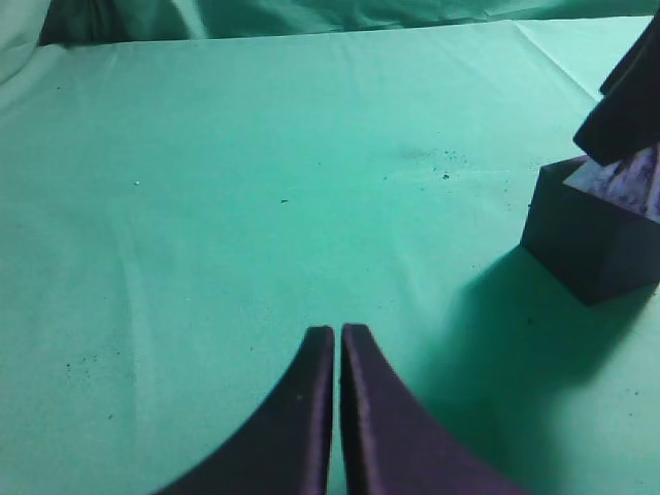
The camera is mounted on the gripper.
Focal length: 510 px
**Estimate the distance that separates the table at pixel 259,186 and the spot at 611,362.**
266 mm

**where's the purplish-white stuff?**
in the dark box

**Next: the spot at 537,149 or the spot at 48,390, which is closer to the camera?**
the spot at 48,390

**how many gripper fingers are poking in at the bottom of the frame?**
There are two.

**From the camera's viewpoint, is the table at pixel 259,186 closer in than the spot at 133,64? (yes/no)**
yes

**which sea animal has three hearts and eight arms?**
That's the octopus.

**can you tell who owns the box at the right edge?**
No, nothing in the photo shows who it belongs to.

